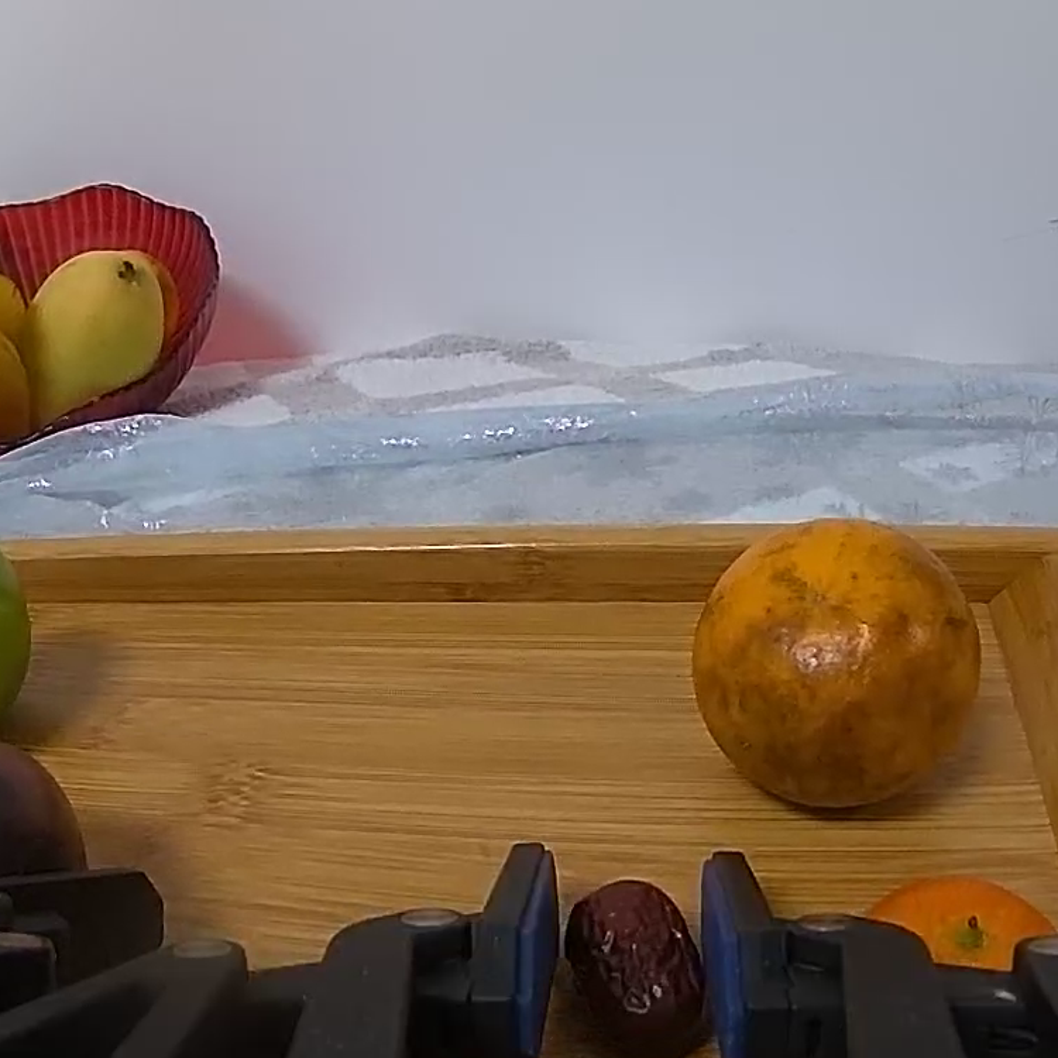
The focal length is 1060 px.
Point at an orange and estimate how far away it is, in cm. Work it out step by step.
Pixel: (834, 655)
Edges: (836, 519), (836, 807)
Apparent size = 807 - 519 = 288 px
Real size ~ 5.1 cm
Depth = focal length * real size / apparent size = 1060 * 5.1 / 288 = 18.8 cm
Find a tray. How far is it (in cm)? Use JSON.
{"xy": [316, 731], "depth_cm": 22.9}
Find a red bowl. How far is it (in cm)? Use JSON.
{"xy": [19, 241], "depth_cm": 54.1}
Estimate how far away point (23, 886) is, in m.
0.136
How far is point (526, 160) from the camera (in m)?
0.567
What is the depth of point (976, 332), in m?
0.584
